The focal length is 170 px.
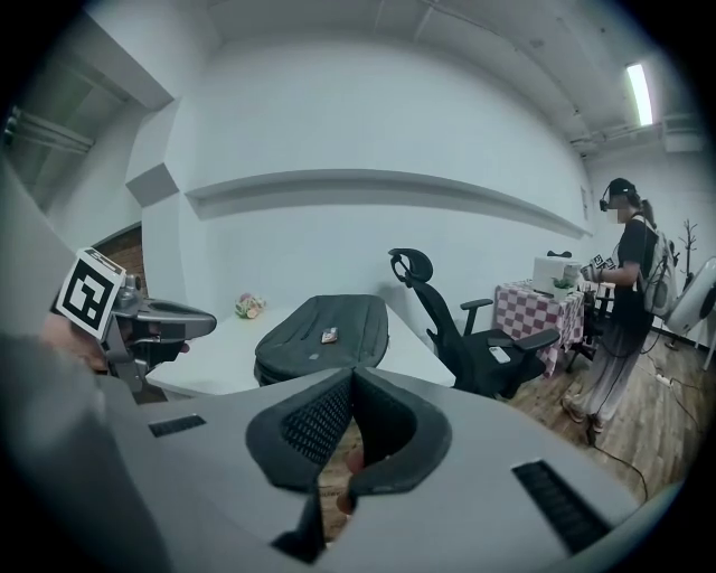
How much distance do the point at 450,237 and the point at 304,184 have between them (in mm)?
1061

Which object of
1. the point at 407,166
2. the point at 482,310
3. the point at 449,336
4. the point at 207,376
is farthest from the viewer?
the point at 482,310

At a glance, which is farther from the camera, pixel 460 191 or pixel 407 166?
pixel 460 191

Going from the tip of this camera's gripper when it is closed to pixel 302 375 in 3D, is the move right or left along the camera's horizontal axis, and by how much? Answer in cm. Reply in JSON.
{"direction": "left", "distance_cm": 8.9}

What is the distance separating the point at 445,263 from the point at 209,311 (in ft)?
5.519

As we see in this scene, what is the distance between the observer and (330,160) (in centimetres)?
78.6

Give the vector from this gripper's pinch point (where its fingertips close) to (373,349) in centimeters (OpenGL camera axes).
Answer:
(4.7, -10.0, -26.9)

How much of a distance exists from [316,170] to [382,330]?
0.859 metres

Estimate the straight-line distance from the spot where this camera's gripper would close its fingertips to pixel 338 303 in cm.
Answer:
53.3

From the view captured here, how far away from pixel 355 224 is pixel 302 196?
1.200 feet

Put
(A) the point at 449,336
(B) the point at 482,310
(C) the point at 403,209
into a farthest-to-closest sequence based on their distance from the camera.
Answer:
(B) the point at 482,310
(C) the point at 403,209
(A) the point at 449,336

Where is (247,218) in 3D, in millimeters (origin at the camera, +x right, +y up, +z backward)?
(-665, 401, -909)

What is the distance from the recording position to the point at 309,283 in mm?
1031

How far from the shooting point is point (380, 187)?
3.282 feet

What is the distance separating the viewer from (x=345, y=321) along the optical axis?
525mm

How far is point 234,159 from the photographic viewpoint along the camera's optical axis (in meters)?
0.696

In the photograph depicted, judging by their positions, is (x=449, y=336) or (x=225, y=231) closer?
(x=449, y=336)

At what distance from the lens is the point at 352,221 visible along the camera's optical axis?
3.315 feet

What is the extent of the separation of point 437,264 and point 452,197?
528 millimetres

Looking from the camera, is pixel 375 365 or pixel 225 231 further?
pixel 225 231

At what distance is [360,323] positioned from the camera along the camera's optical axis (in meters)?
0.492

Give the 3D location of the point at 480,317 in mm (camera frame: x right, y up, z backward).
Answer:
(1118, -301, -1303)

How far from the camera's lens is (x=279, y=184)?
0.893 meters

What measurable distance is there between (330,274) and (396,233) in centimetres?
50.3

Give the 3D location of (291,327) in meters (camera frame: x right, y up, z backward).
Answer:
(-0.200, -0.137, -0.503)

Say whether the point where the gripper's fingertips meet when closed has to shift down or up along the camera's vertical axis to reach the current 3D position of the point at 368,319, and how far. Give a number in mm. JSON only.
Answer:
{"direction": "down", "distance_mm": 56}

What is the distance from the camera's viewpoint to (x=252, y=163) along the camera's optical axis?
0.720 m
